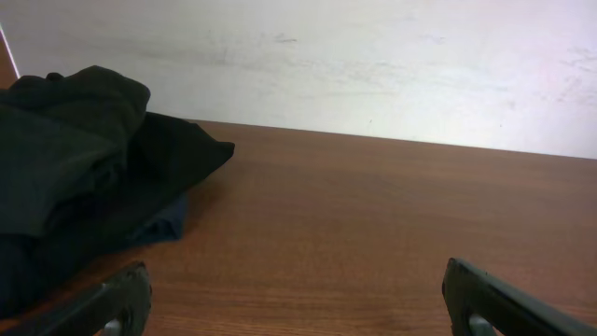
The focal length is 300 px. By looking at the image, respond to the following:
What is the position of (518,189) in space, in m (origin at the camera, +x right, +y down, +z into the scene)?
(0.366, 0.034, 0.504)

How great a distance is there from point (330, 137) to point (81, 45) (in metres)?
0.494

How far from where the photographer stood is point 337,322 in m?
0.265

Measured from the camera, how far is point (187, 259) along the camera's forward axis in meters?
0.309

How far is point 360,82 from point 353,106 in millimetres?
49

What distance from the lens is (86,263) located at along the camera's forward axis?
261 millimetres

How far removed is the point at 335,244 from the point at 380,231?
64mm

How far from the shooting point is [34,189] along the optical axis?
0.240m

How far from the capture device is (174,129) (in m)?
0.413

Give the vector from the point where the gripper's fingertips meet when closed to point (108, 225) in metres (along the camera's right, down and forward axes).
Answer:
(-0.174, 0.018, 0.179)

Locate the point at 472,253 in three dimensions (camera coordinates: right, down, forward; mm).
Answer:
(205, 101, 359)

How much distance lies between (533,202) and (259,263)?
43.9 cm

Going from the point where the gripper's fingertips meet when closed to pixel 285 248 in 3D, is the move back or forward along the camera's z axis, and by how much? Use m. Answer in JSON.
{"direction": "forward", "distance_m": 0.240}

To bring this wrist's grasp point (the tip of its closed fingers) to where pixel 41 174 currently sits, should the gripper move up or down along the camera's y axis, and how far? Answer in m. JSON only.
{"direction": "up", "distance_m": 0.029}

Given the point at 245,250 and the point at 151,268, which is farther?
the point at 245,250

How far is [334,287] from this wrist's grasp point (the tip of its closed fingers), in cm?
22.1

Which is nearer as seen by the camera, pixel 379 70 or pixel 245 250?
pixel 245 250

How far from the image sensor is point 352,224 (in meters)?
0.382

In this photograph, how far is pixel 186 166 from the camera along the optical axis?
14.27 inches

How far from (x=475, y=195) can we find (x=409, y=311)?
27.2cm

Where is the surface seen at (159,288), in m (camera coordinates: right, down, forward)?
(-0.129, 0.110, 0.276)

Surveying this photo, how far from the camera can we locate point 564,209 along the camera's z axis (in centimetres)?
46.1

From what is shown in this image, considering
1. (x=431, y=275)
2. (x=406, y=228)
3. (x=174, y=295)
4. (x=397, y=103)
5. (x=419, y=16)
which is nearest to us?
(x=174, y=295)

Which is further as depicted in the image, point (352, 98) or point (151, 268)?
point (352, 98)

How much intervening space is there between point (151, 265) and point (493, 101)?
641 millimetres

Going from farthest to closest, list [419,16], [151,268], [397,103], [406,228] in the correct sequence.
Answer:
1. [397,103]
2. [419,16]
3. [406,228]
4. [151,268]

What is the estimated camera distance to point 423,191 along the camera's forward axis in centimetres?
46.5
